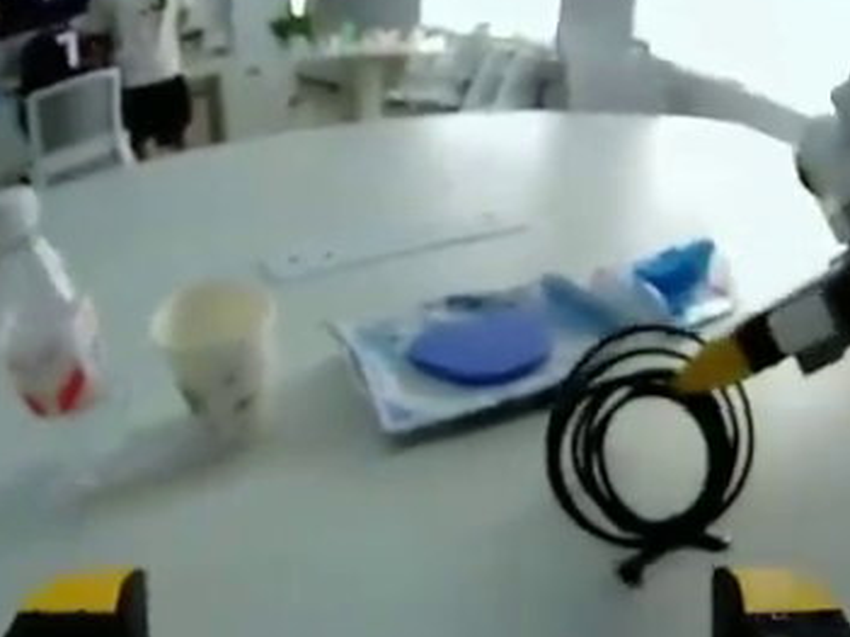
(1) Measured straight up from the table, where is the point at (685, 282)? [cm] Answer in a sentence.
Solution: Its height is 1.8 centimetres.
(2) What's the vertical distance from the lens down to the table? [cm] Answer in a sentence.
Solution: It's 22.4 centimetres up.
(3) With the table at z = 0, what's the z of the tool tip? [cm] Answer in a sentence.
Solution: I'd estimate 10.7 centimetres.
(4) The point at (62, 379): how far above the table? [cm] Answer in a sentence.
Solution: It's 8.2 centimetres up.
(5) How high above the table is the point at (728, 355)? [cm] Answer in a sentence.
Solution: It's 10.0 centimetres up.
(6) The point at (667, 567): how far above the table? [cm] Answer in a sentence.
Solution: Its height is 0.0 centimetres.
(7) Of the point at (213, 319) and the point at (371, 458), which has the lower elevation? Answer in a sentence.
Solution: The point at (371, 458) is lower.
